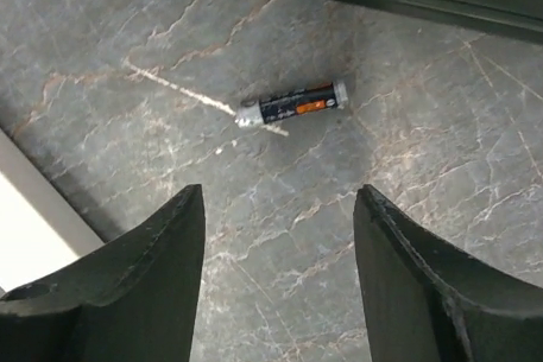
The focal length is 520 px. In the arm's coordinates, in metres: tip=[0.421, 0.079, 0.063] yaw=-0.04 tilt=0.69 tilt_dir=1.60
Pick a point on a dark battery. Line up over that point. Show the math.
Dark battery: at (307, 100)
Spot straight below the gripper: (288, 153)
Gap right in the picture ≈ 0.007 m
Gap up in the picture ≈ 0.022 m
Picture right, in the arm's axes = (cos(yaw), sin(yaw)) = (cos(-0.04), sin(-0.04)) = (0.999, -0.040)
Picture up, in the arm's axes = (-sin(yaw), cos(yaw)) = (0.040, 0.999)
Move = gap right · picture right + gap up · picture up = 0.007 · (0.999, -0.040) + 0.022 · (0.040, 0.999) = (0.008, 0.022) m
New position = tip + move = (0.421, 0.079) + (0.008, 0.022) = (0.429, 0.101) m
Length of the move = √(0.008² + 0.022²) = 0.023 m
Already lined up (within 0.02 m)? 0.023 ≥ 0.02, so no
